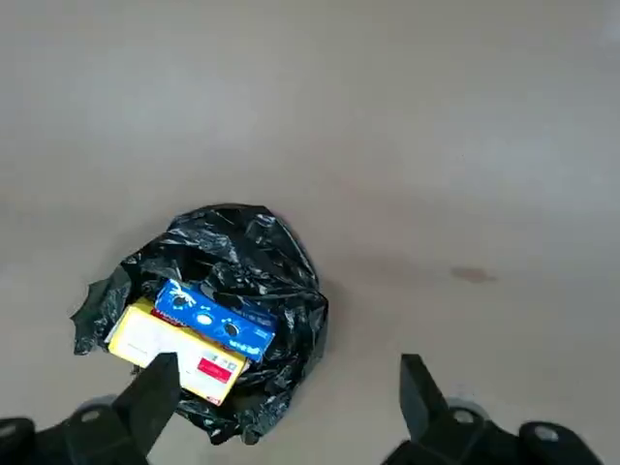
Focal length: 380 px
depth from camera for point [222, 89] 541 mm
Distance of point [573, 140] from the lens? 562 mm
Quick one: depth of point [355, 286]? 608 mm
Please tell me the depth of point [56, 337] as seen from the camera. 625 mm
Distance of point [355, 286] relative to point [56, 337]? 506 mm
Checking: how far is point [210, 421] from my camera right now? 618 mm
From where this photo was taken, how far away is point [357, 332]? 625 mm
